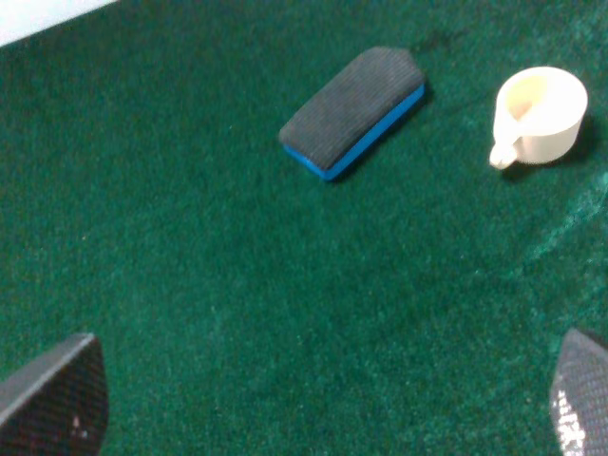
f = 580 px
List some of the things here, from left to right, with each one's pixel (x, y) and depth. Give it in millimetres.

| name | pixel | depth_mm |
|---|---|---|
| blue and gray eraser | [337, 124] | 417 |
| white cup | [540, 112] | 409 |

